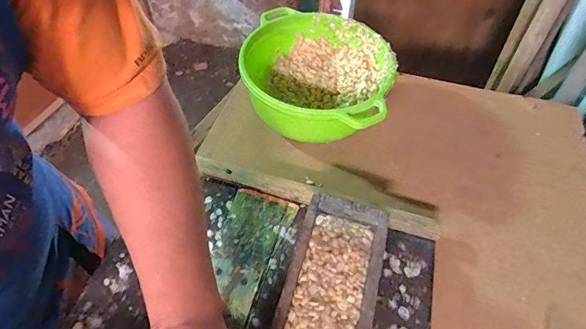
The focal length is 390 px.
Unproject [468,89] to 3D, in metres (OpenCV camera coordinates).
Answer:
(0.279, -0.121, 0.650)

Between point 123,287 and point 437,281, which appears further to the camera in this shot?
point 437,281

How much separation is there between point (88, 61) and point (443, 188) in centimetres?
44.5

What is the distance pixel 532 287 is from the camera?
0.46 meters

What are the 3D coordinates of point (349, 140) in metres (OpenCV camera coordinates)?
(0.079, -0.034, 0.568)

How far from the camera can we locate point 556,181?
54.4cm

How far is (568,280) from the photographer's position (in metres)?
0.47

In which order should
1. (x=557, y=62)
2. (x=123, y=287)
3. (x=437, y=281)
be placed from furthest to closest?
(x=557, y=62) → (x=437, y=281) → (x=123, y=287)

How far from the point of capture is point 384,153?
1.840 feet

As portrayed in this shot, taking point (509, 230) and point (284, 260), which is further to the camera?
point (509, 230)

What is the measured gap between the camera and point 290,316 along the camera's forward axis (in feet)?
1.18

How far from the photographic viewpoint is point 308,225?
42.4 centimetres

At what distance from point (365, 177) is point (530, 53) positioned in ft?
3.15

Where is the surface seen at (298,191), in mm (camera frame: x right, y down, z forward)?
(5, 33, 478)

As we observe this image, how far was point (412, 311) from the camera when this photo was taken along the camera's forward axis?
16.32 inches

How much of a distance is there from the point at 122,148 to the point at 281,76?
0.36 metres

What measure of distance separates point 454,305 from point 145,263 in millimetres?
327

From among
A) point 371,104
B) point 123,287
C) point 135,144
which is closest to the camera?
point 135,144

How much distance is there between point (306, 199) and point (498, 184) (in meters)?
0.26

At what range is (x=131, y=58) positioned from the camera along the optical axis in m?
0.29

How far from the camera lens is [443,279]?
453mm

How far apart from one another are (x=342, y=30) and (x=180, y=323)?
1.538ft
